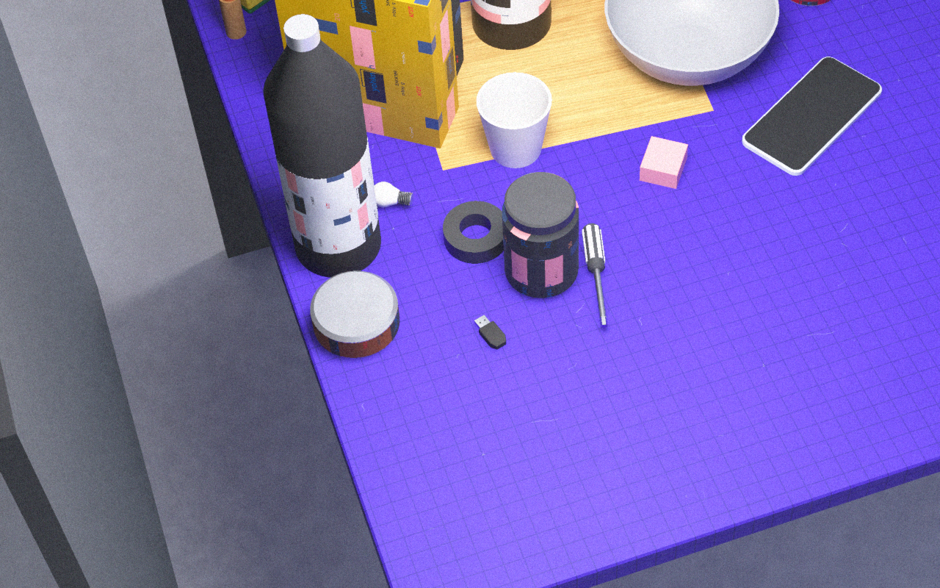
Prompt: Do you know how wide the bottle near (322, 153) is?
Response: 0.09 meters or so.

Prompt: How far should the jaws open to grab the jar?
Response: I'd put it at 0.07 meters.

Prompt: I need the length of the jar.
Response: 0.13 meters, roughly.

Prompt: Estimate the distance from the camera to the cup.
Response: Around 1.88 meters.

